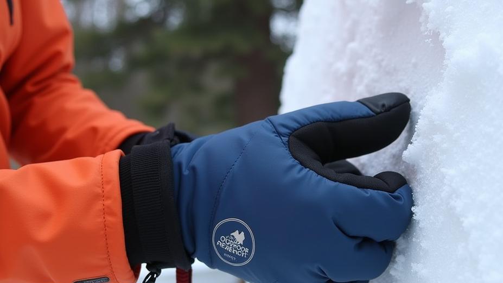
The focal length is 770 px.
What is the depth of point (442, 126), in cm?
53.7
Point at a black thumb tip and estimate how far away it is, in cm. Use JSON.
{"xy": [384, 102], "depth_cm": 59.0}
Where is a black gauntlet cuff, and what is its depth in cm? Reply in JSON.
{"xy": [152, 201], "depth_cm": 56.9}
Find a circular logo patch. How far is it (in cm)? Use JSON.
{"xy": [233, 241], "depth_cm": 56.4}
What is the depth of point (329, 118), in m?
0.585
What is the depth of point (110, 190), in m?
0.572
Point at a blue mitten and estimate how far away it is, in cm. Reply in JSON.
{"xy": [296, 200], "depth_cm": 54.4}
